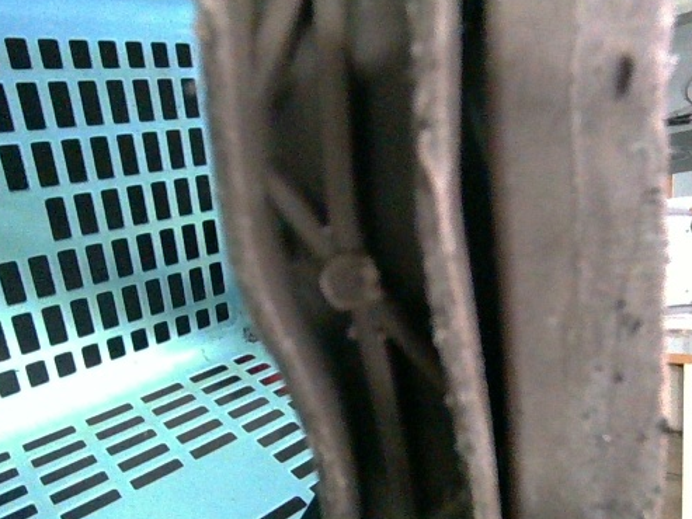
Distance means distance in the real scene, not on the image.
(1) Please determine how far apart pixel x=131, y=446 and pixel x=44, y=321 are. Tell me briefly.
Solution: The 3D distance between pixel x=131, y=446 and pixel x=44, y=321 comes to 3.1in.
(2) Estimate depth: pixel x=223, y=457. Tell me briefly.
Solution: The distance from the camera to pixel x=223, y=457 is 10.7in.
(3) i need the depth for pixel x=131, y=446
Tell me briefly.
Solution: The picture puts pixel x=131, y=446 at a depth of 11.2in.
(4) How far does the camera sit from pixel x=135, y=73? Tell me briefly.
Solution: The depth of pixel x=135, y=73 is 11.7in.
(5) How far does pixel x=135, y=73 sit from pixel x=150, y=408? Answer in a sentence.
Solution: In the real scene, pixel x=150, y=408 and pixel x=135, y=73 are separated by 7.0in, point to point.
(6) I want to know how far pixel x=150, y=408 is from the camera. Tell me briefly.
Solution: Judging by eye, pixel x=150, y=408 is 12.4in from the camera.
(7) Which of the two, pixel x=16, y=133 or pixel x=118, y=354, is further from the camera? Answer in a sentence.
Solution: Of pixel x=16, y=133 and pixel x=118, y=354, the camera is farther from pixel x=118, y=354.
